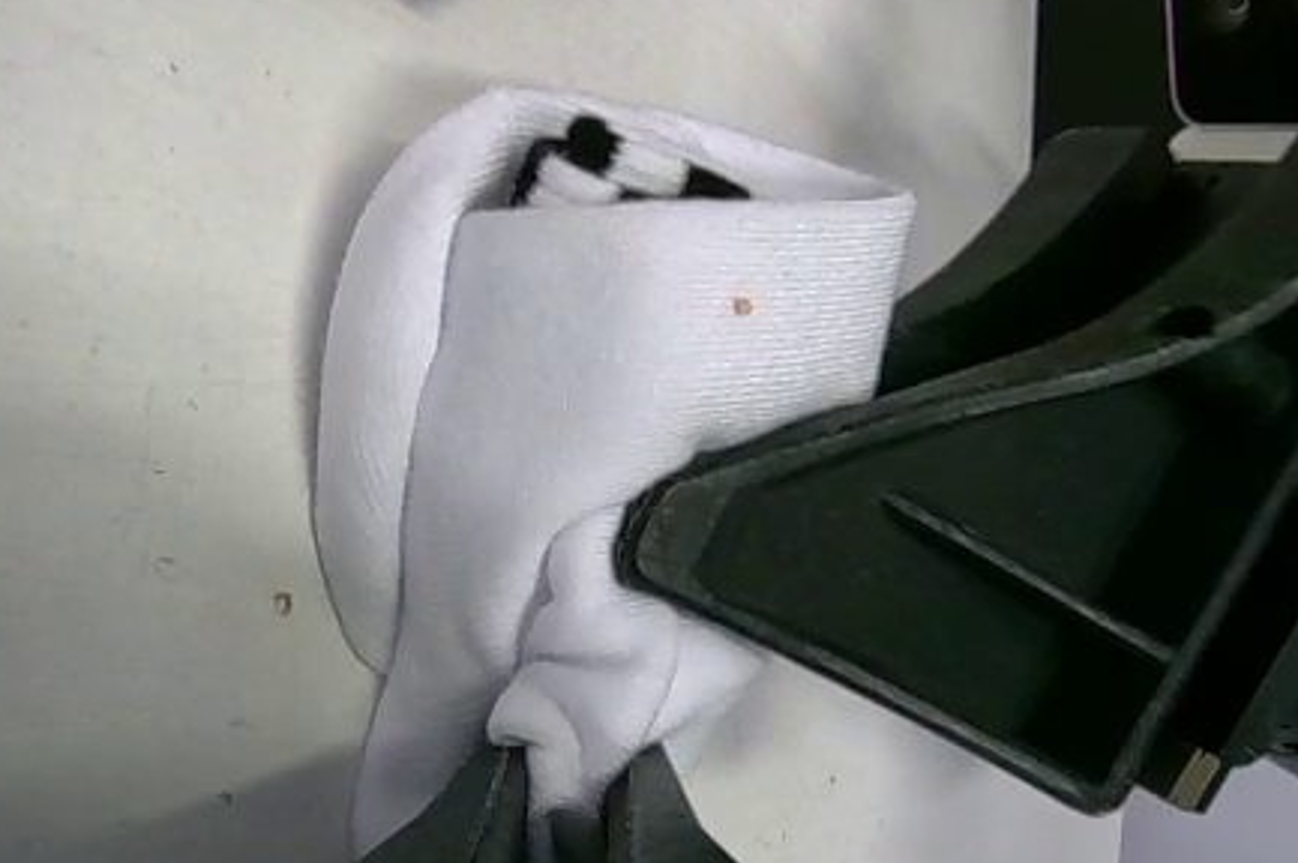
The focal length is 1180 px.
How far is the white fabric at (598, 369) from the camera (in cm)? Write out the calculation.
True size ~ 7.8 cm
Opposite edges: (516, 745), (654, 116)
Size in the image = sqrt((654 - 516)**2 + (745 - 116)**2) = 644 px
Distance = focal length * true size / size in the image = 1180 * 7.8 / 644 = 14.3 cm
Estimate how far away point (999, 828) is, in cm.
42.5
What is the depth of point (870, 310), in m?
0.145
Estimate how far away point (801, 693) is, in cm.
26.8
